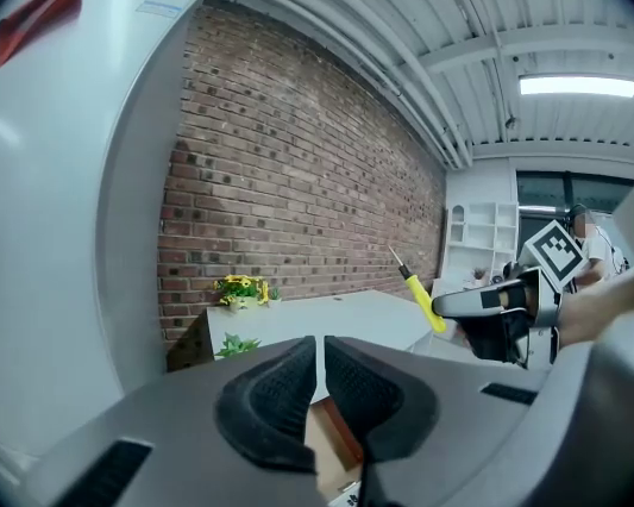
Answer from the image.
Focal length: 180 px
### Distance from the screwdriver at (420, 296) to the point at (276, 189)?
811 mm

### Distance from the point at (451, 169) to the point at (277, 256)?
3220 mm

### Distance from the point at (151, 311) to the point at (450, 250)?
3204 mm

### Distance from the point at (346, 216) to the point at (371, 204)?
298 mm

